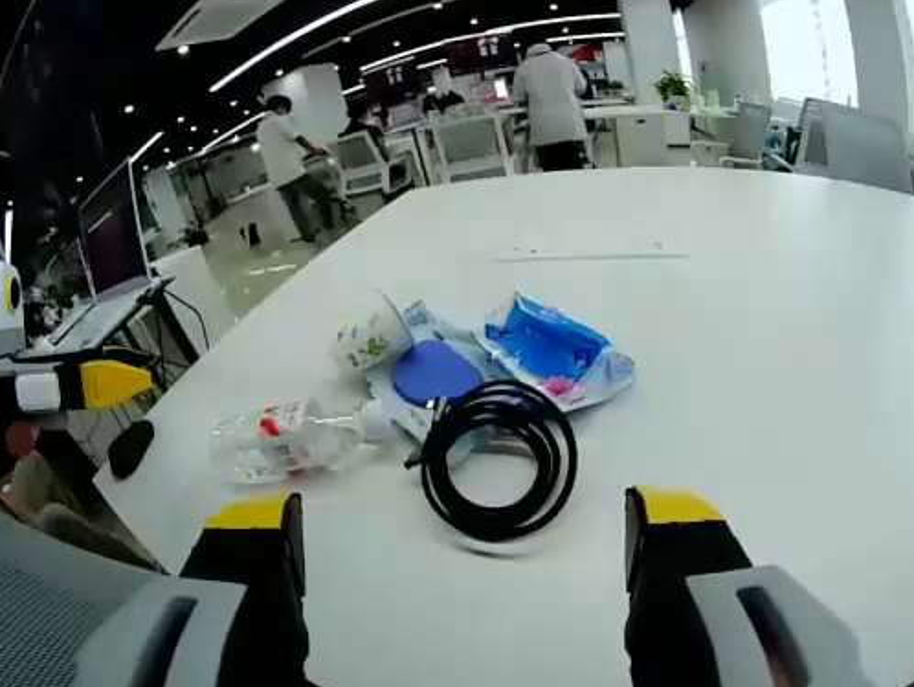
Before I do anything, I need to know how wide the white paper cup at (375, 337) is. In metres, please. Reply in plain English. A grasp on the white paper cup at (375, 337) requires a jaw opening of about 0.054 m.
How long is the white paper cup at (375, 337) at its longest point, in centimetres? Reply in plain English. The real-world length of the white paper cup at (375, 337) comes to approximately 8.0 cm.
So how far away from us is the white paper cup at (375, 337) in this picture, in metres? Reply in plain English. The estimated depth of the white paper cup at (375, 337) from the camera is 0.382 m.
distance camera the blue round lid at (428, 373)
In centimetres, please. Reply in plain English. The blue round lid at (428, 373) lies at roughly 38.1 cm from the camera.
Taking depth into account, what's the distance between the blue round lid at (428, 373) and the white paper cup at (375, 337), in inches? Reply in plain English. The distance from the blue round lid at (428, 373) to the white paper cup at (375, 337) is 2.5 in.
